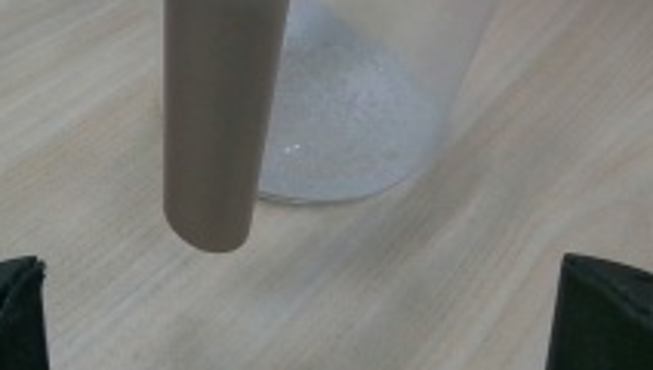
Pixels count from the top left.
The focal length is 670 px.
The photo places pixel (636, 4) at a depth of 258 mm.
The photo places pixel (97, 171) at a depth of 166 mm.
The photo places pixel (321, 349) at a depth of 144 mm.
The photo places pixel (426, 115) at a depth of 163 mm.
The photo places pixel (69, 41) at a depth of 197 mm.
